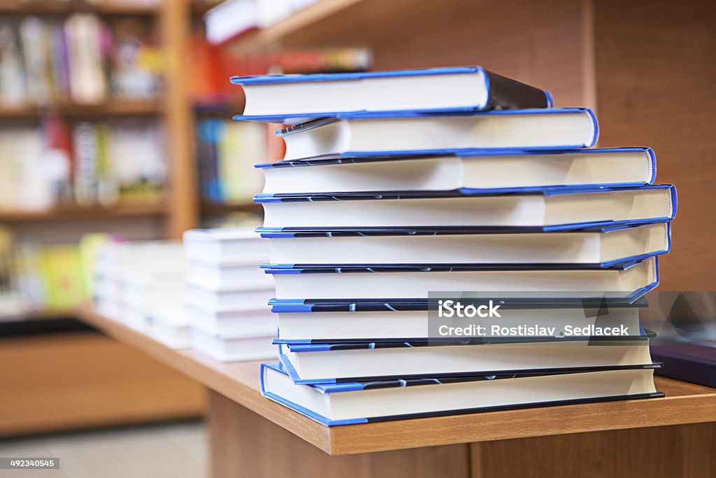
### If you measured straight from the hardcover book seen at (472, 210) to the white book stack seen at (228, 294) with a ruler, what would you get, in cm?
~36.3 cm

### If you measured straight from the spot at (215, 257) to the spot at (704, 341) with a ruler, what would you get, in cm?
~44.0 cm

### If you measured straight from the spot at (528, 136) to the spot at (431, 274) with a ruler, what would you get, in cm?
~11.2 cm

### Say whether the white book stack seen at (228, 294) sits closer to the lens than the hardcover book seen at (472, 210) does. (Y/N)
N

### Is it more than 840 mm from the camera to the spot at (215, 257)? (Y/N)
Y

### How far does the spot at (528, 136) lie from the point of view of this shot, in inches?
~35.9 in

